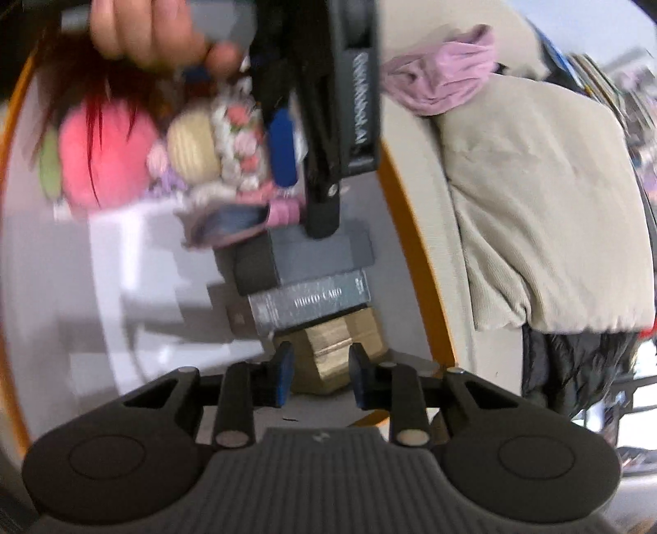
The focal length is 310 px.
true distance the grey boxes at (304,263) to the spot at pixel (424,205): 22.4 cm
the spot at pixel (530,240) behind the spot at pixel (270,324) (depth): 13.2 cm
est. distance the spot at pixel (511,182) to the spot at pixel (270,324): 34.4 cm
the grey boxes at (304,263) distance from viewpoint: 18.9 cm
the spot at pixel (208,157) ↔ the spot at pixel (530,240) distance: 35.8 cm
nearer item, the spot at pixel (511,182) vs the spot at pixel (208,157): The spot at pixel (208,157)
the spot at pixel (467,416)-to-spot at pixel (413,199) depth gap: 28.2 cm
